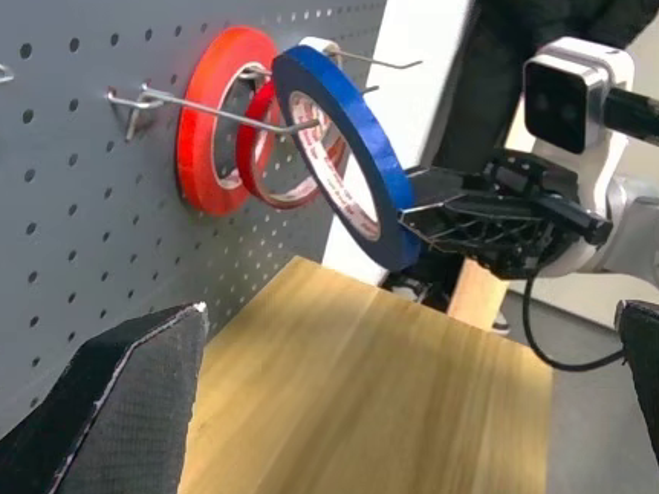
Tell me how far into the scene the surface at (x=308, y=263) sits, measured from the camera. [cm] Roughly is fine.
approximately 64 centimeters
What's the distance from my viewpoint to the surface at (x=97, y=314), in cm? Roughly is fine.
approximately 32 centimeters
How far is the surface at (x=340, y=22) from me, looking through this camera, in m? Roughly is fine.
approximately 0.50 meters
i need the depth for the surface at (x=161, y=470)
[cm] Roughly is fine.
approximately 8 centimeters
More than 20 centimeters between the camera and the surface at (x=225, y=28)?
yes
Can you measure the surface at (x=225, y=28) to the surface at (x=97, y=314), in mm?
approximately 169 millimeters
